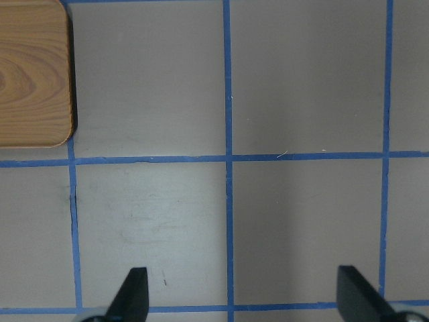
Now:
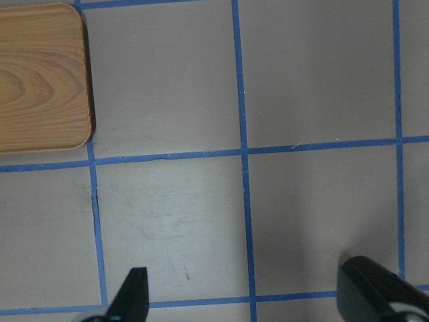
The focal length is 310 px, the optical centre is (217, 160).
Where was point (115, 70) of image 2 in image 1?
[100, 68]
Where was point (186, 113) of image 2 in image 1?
[171, 116]
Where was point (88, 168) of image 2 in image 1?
[67, 167]
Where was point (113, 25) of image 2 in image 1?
[100, 21]
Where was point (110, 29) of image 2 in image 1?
[96, 25]
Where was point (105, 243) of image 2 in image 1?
[82, 245]
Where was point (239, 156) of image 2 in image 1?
[224, 163]
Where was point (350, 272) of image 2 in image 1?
on the gripper
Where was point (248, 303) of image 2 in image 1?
[226, 312]
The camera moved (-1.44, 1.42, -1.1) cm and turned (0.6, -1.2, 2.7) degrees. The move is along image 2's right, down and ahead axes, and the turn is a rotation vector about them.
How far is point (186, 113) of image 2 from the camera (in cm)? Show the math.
In image 1: (171, 116)
Lens distortion: small
With the camera's turn undone = (171, 116) rotated by (-0.6, 1.2, -2.7) degrees = (176, 121)
Disparity in x = 176 - 186 = -10 px
Pixels from centre = 176 - 217 = -41 px
Depth = (focal length · move right - pixels from centre · move ahead) / disparity = (310 · (-1.44) - (-41) · (-1.1)) / (-10) = (-446.4 - 45.1) / (-10) = -491.5 / (-10) = 49.1 cm
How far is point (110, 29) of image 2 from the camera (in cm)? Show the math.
In image 1: (96, 25)
Lens distortion: small
With the camera's turn undone = (96, 25) rotated by (-0.6, 1.2, -2.7) degrees = (98, 36)
Disparity in x = 98 - 110 = -12 px
Pixels from centre = 98 - 217 = -119 px
Depth = (focal length · move right - pixels from centre · move ahead) / disparity = (310 · (-1.44) - (-119) · (-1.1)) / (-12) = (-446.4 - 130.9) / (-12) = -577.3 / (-12) = 48.1 cm
